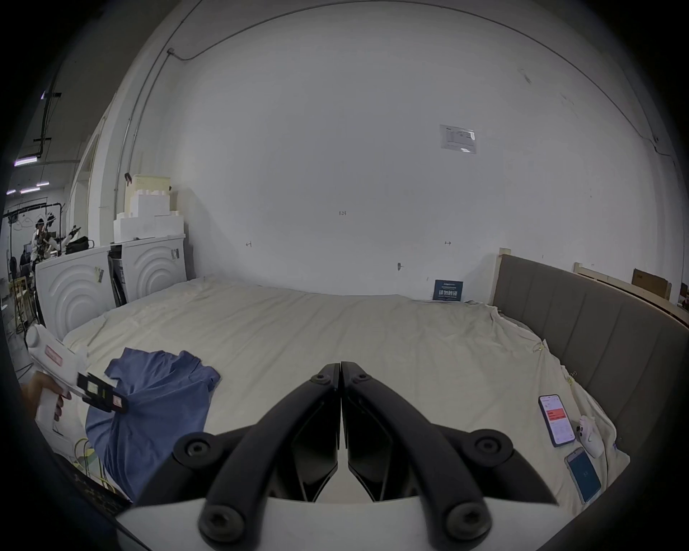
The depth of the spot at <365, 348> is 61.1 centimeters.
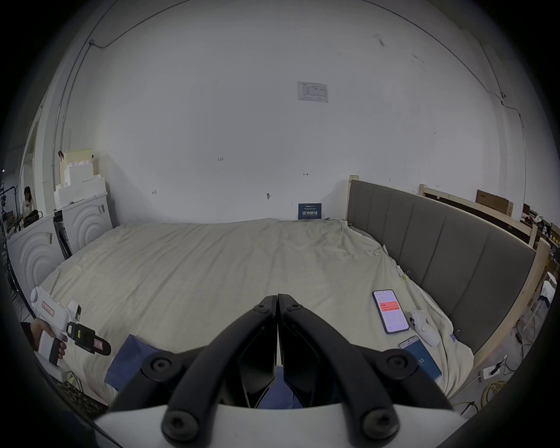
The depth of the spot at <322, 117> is 100.7 centimeters.
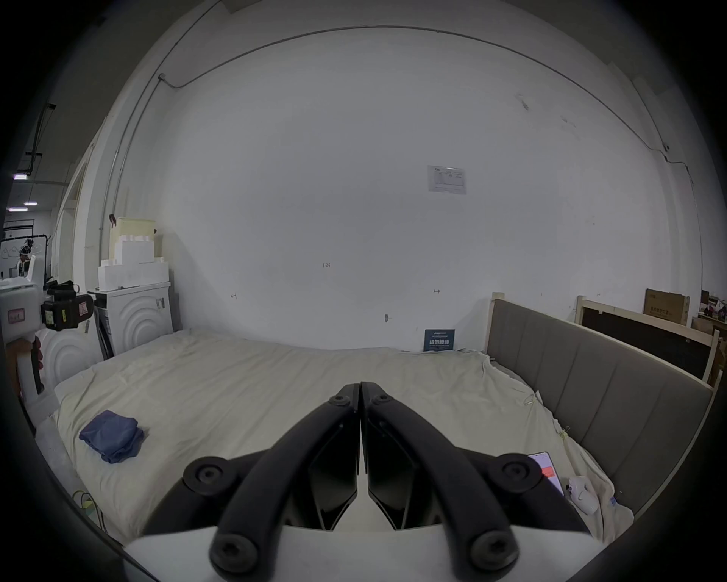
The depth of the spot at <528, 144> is 95.2 centimeters.
